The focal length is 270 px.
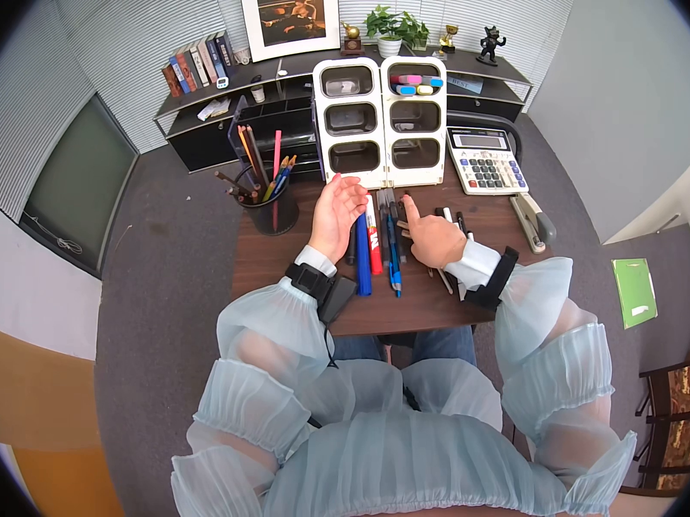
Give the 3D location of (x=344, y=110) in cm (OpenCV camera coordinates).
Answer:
(-0.4, -28.0, 44.6)

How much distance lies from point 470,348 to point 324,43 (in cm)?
149.9

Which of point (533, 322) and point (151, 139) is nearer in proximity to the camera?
point (533, 322)

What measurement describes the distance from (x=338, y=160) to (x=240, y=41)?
130.9 cm

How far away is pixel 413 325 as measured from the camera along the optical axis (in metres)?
0.372

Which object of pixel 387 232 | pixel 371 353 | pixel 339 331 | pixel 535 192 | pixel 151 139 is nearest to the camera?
pixel 339 331

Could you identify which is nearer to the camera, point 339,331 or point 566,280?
point 566,280

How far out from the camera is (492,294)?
0.287 meters

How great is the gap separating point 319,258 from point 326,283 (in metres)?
0.036

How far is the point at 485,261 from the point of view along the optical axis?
28.5 centimetres

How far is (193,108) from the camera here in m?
1.159

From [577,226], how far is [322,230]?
1638 mm

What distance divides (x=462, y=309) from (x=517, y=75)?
4.992 ft

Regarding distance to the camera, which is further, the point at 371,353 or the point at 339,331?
the point at 371,353

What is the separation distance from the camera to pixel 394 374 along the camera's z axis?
1.774ft

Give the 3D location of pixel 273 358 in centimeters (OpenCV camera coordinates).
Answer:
(-9.3, 13.0, 31.9)

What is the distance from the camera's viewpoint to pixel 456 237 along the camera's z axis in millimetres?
325

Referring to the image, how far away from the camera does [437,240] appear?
0.337m

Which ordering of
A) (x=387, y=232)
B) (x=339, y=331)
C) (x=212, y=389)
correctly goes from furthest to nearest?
1. (x=387, y=232)
2. (x=339, y=331)
3. (x=212, y=389)

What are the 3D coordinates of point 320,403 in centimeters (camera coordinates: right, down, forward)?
(-5.4, 30.4, 49.3)

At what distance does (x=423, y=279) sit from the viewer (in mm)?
397

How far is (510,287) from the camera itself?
0.870 feet

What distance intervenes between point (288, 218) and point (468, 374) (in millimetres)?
482
